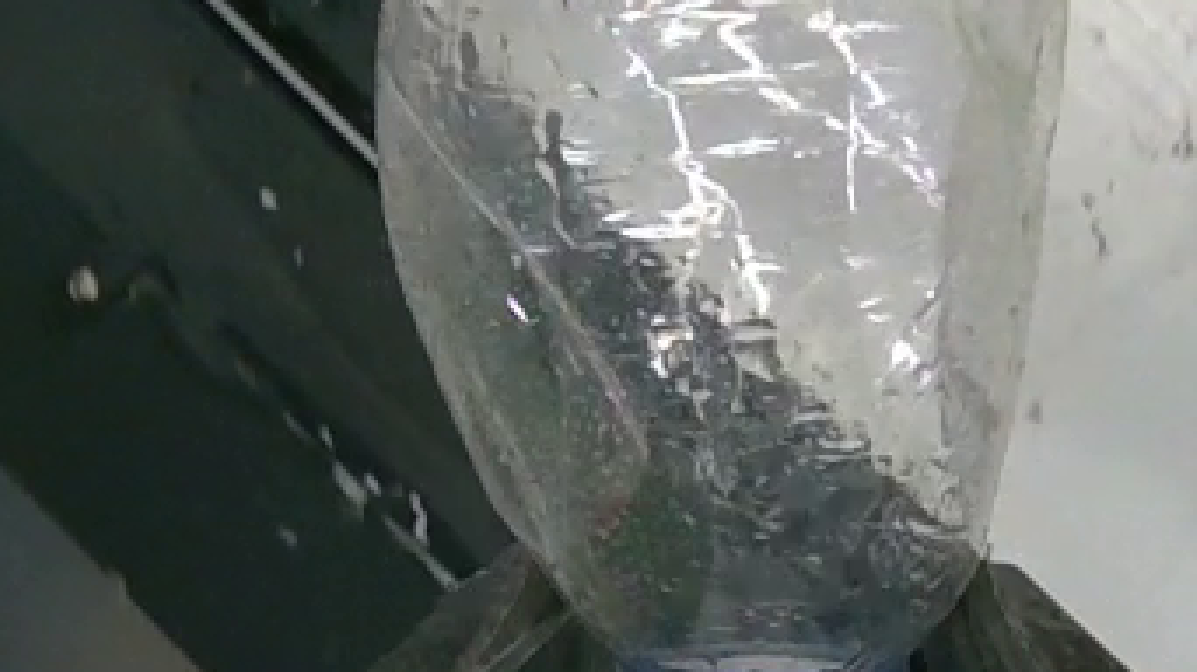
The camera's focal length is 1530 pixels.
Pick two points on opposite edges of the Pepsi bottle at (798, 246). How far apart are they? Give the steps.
Physical size: about 5.4 cm
Edges: (388, 226), (1038, 259)
Apparent size = sqrt((1038 - 388)^2 + (259 - 226)^2) = 651 px
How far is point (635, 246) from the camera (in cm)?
11.3
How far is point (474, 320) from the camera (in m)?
0.12
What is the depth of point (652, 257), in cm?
11.3
